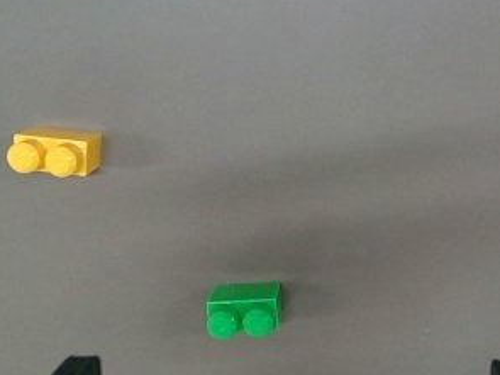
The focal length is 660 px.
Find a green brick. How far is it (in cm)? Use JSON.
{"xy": [251, 307], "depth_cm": 58.6}
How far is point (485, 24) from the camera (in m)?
0.579
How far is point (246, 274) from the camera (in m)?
0.619
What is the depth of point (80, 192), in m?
0.604
